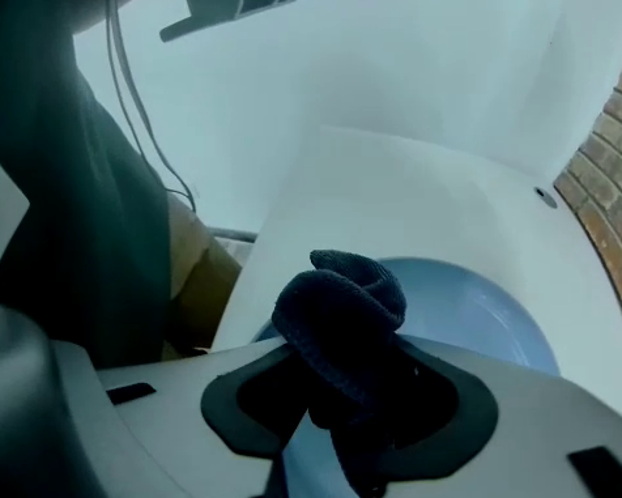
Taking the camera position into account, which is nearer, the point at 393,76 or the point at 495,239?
the point at 495,239

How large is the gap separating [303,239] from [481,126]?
1.374 feet

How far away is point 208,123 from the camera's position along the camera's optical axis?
481 millimetres

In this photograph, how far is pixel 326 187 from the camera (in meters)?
0.248

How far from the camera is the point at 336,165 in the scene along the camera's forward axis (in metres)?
0.277

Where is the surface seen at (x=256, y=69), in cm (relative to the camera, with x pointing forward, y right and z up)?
(33.5, -13.3, 38.2)

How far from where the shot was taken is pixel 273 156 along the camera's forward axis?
0.504 meters

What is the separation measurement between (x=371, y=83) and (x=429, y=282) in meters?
0.370

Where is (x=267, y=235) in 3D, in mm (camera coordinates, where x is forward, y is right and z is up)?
(208, -46, 13)

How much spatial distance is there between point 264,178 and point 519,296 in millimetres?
623

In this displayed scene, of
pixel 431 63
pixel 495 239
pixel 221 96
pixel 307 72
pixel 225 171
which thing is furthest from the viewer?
pixel 225 171

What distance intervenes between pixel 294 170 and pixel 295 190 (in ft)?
0.149

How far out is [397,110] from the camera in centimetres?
30.6

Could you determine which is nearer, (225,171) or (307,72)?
(307,72)

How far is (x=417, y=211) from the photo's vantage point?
21.7cm

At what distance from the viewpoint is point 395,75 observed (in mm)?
261

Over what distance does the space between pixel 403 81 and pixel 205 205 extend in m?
0.789

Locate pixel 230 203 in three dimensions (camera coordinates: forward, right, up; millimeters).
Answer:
(708, -299, 165)

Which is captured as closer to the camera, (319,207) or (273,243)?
(273,243)

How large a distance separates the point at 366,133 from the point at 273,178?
12.33 inches

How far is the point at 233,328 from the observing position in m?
0.156

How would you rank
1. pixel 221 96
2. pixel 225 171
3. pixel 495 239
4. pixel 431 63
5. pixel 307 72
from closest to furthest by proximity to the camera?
pixel 495 239 < pixel 431 63 < pixel 307 72 < pixel 221 96 < pixel 225 171

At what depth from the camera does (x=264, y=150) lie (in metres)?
0.499
